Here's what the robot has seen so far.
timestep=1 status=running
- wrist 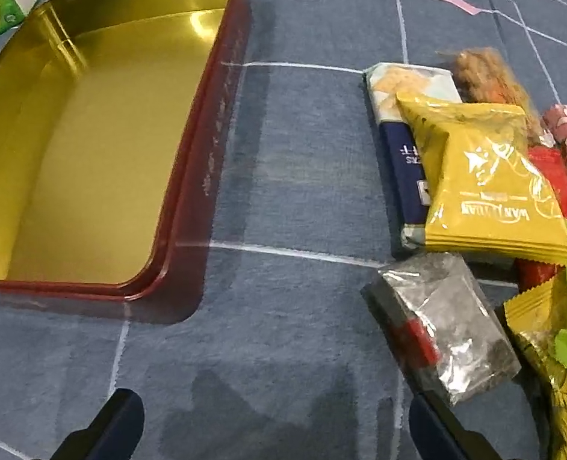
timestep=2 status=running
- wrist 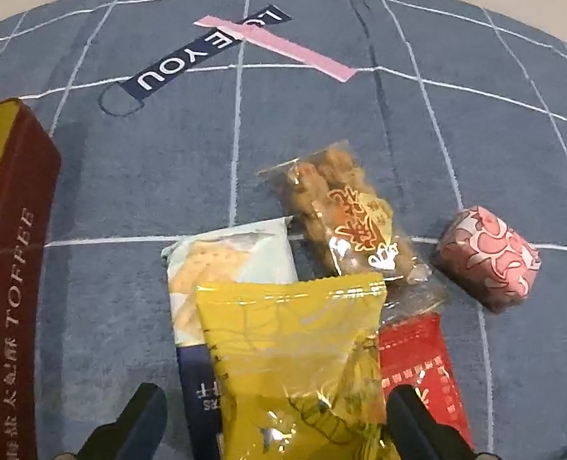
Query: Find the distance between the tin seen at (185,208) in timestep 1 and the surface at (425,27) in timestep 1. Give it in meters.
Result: About 0.240 metres.
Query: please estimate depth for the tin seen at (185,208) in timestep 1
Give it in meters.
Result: About 0.142 metres.
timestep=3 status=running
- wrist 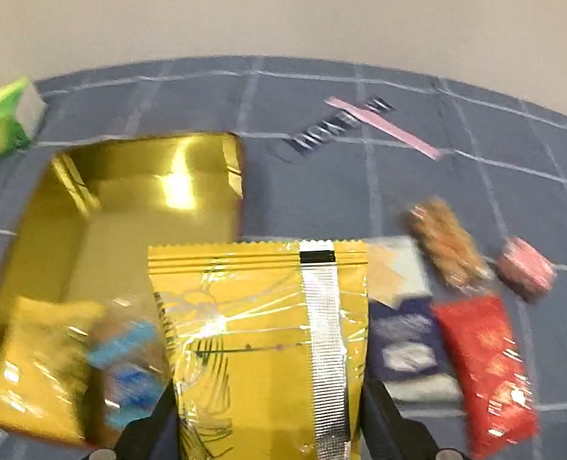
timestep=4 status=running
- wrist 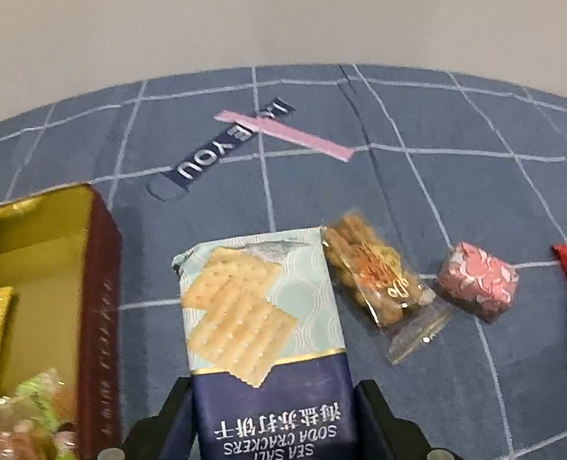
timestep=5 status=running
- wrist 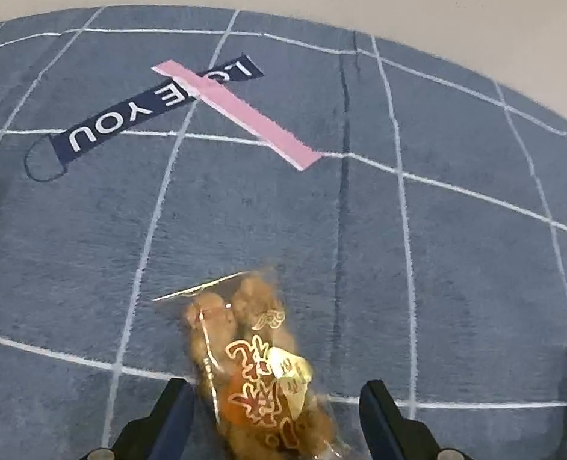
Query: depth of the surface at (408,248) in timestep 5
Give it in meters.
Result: About 0.178 metres.
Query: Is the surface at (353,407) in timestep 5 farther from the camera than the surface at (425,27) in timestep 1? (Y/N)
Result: N.
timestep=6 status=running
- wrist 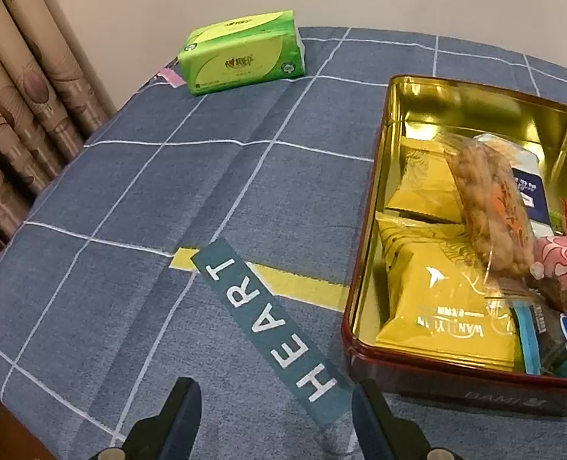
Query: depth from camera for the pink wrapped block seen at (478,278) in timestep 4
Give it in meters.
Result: About 0.200 metres.
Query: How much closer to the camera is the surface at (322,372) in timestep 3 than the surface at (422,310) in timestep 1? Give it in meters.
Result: 0.041 metres.
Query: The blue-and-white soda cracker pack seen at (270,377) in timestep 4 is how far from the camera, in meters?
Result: About 0.104 metres.
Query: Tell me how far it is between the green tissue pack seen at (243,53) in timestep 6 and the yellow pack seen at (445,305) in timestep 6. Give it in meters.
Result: About 0.338 metres.
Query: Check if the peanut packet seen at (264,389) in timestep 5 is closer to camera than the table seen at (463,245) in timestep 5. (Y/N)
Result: Y.
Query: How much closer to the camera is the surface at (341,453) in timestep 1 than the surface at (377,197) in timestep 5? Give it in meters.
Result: 0.055 metres.
